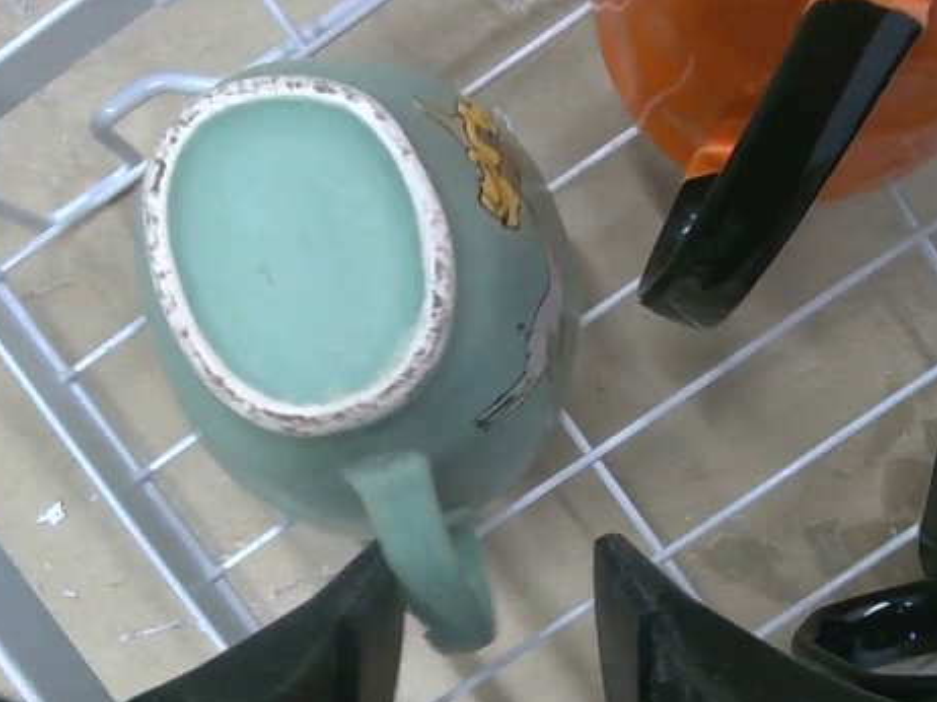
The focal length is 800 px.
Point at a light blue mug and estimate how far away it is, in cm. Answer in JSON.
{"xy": [357, 254], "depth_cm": 10.8}
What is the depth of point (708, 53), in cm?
12.6
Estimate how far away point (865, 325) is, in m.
0.213
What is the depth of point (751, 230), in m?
0.114
